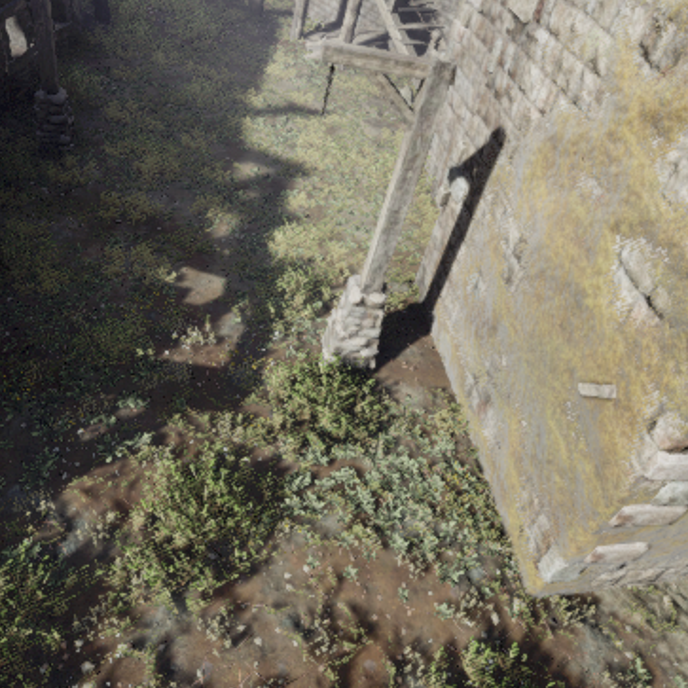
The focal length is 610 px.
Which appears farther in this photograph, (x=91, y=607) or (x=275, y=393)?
(x=275, y=393)

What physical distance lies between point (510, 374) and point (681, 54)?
4.28 metres

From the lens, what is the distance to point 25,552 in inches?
293

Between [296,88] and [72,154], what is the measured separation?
7.61 metres

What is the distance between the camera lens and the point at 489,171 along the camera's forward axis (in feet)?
28.5

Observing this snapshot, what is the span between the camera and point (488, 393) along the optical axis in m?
8.74

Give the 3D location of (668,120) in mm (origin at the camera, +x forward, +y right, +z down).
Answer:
(5343, 2990, -2073)

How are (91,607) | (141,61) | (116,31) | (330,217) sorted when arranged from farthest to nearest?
(116,31) > (141,61) > (330,217) > (91,607)

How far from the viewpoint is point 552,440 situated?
23.5 ft

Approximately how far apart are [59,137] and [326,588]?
11.0 meters

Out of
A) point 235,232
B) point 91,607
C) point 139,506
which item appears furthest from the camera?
point 235,232

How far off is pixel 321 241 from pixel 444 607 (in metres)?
7.70

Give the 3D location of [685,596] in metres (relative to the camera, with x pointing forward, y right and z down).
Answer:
(8.00, 4.34, 3.15)

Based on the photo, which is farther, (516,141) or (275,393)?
(275,393)

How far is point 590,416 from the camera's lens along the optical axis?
6.50 metres

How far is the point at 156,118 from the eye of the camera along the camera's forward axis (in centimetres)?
1495

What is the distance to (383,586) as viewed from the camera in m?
7.58

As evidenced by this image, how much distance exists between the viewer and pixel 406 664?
7035mm

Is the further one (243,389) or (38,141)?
(38,141)

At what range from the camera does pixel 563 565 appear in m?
7.09

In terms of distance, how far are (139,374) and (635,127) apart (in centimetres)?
756

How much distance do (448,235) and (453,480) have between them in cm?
403

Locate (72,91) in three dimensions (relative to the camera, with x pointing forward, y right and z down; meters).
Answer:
(14.82, -6.83, -6.40)
